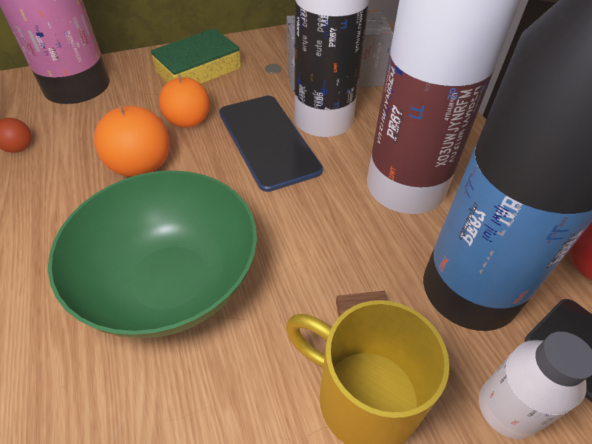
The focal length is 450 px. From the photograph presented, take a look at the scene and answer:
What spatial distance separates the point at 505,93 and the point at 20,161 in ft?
1.681

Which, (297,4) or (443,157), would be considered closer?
(443,157)

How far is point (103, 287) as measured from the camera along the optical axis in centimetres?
40.0

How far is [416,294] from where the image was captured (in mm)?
414

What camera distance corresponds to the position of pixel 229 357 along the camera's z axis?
1.226 feet

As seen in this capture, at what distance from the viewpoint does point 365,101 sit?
0.605m

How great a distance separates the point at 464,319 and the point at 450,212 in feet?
0.321

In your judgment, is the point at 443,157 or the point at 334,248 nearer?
the point at 443,157

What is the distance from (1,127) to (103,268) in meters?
0.231

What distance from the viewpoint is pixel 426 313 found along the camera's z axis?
40.2cm

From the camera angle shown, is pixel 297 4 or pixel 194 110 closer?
pixel 297 4

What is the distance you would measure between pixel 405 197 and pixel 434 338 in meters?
0.192

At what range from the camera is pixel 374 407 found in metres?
0.345

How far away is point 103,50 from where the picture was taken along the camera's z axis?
0.827m

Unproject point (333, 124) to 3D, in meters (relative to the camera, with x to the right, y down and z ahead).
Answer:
(0.045, -0.117, 0.543)

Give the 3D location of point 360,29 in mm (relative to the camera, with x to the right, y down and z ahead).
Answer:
(66, -198, 465)

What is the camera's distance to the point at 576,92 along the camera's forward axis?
219mm
